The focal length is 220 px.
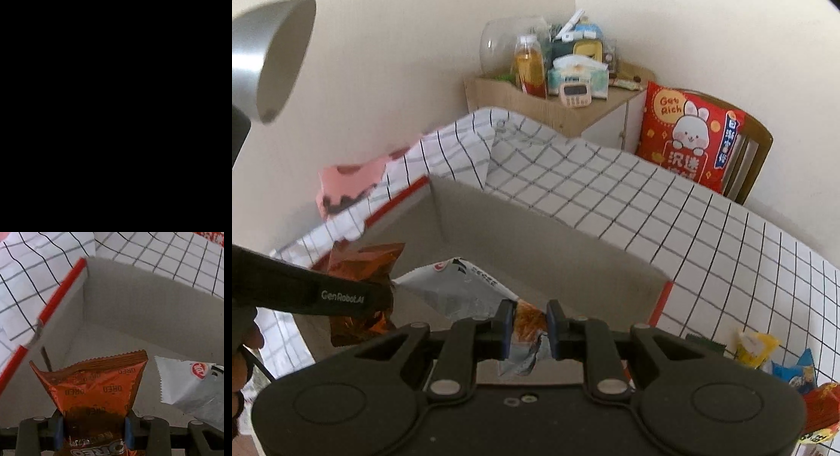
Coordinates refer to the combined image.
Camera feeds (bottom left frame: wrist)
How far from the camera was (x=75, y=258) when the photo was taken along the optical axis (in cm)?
35.6

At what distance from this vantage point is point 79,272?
0.21m

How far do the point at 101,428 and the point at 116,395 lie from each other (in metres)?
0.02

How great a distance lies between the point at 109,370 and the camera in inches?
4.18

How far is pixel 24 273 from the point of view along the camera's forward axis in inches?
12.46

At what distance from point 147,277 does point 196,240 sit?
32.9cm

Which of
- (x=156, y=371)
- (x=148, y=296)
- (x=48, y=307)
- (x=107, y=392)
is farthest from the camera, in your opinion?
(x=156, y=371)

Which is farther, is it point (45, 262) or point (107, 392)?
point (45, 262)

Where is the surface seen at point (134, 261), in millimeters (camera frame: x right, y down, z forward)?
(42, -152, 385)

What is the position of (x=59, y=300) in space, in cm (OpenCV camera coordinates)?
(-4.6, -4.0, 19.0)

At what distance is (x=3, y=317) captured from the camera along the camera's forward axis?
0.29 meters

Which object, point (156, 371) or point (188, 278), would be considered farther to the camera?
point (188, 278)

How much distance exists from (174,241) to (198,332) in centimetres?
28.4

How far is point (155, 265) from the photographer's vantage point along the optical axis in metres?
0.38

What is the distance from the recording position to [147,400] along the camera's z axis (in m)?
0.25

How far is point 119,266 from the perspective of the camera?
21.8 cm

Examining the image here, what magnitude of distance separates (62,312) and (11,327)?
0.12m
